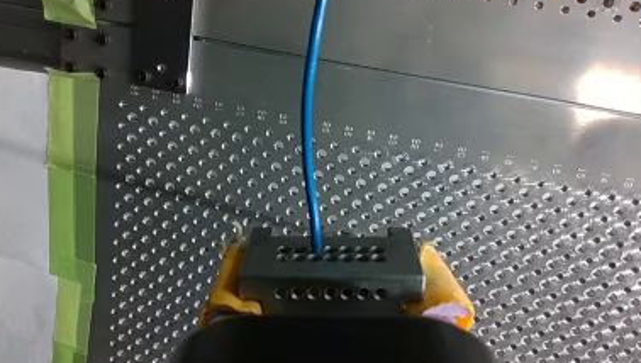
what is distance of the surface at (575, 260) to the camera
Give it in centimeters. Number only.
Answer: 45.4
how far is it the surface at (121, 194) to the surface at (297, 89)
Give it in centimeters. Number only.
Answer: 20.5
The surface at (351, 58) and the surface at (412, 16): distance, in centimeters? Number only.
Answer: 5.9
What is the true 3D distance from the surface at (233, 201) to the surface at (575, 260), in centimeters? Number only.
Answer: 31.6
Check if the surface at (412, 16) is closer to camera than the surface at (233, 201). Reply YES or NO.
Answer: YES
